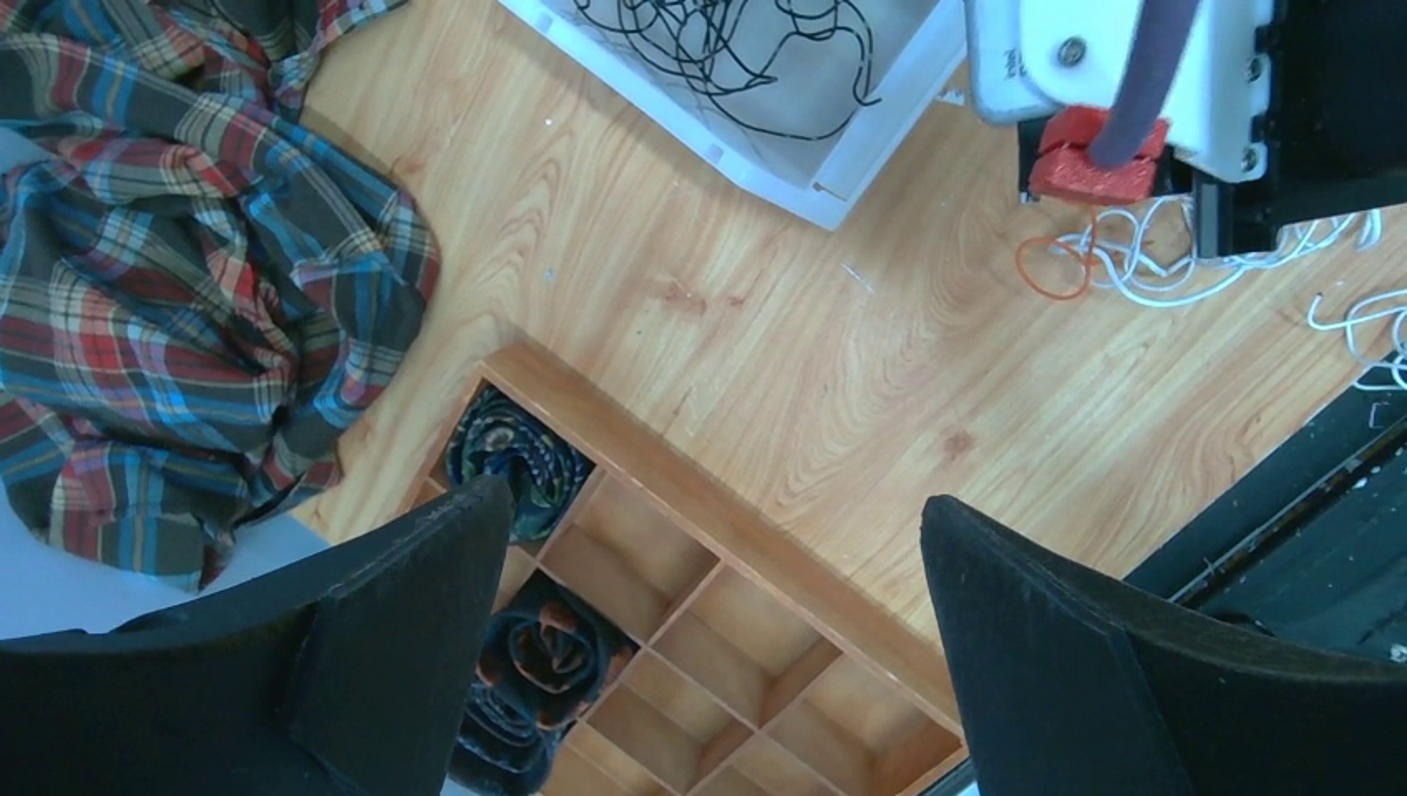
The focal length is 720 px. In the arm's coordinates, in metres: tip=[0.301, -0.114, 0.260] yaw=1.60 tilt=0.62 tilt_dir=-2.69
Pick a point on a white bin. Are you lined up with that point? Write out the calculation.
White bin: at (808, 174)
Spot straight below the gripper: (853, 302)
Error right in the picture ≈ -0.021 m
Error up in the picture ≈ 0.063 m
Picture right, in the arm's axes = (cos(yaw), sin(yaw)) = (cos(1.60), sin(1.60)) = (-0.029, 1.000)
Picture up, in the arm's axes = (-sin(yaw), cos(yaw)) = (-1.000, -0.029)
Move = error right × picture right + error up × picture up = -0.021 × (-0.029, 1.000) + 0.063 × (-1.000, -0.029) = (-0.062, -0.023) m
New position = tip + move = (0.301, -0.114) + (-0.062, -0.023) = (0.239, -0.137) m
Distance to move = √((-0.062)² + (-0.023)²) = 0.066 m
Lined up (within 0.02 m)? 0.066 ≥ 0.02, so no
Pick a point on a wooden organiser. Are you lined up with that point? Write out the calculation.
Wooden organiser: at (778, 695)
Spot straight below the gripper: (853, 302)
Error right in the picture ≈ -0.024 m
Error up in the picture ≈ -0.238 m
Picture right, in the arm's axes = (cos(yaw), sin(yaw)) = (cos(1.60), sin(1.60)) = (-0.029, 1.000)
Picture up, in the arm's axes = (-sin(yaw), cos(yaw)) = (-1.000, -0.029)
Move = error right × picture right + error up × picture up = -0.024 × (-0.029, 1.000) + (-0.238) × (-1.000, -0.029) = (0.239, -0.017) m
New position = tip + move = (0.301, -0.114) + (0.239, -0.017) = (0.540, -0.131) m
Distance to move = √(0.239² + (-0.017)²) = 0.240 m
Lined up (within 0.02 m)? 0.240 ≥ 0.02, so no
